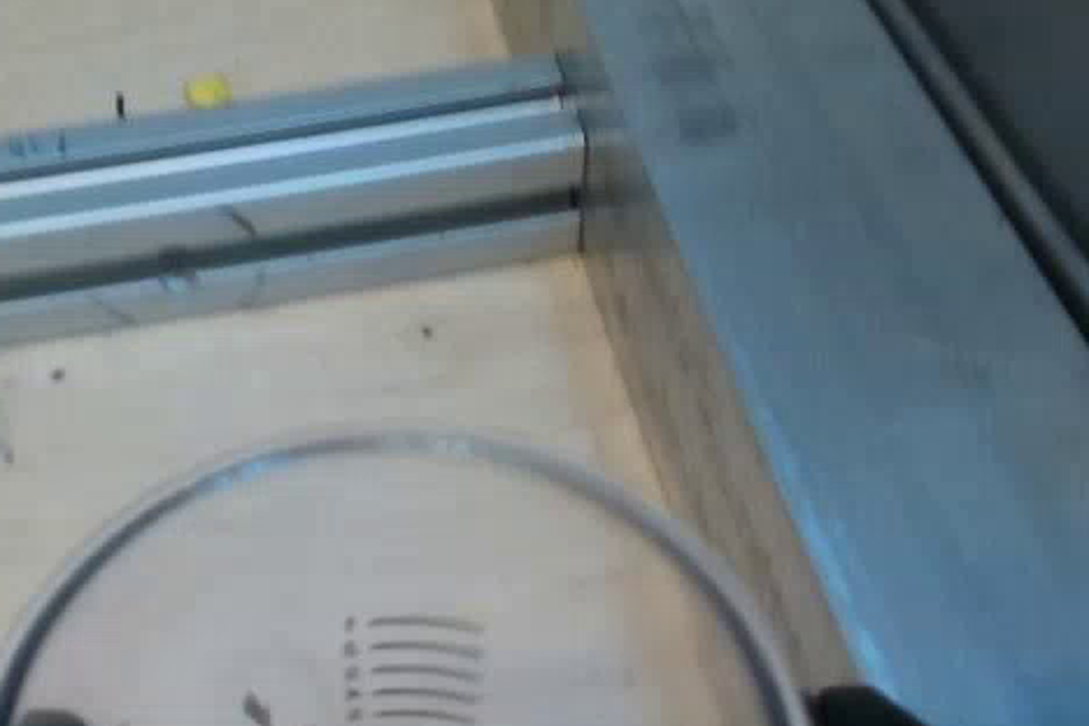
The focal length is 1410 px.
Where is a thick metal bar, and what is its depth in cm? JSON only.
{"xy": [880, 406], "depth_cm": 19.6}
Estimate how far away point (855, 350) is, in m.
0.202
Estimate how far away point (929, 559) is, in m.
0.180
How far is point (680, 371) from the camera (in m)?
0.228
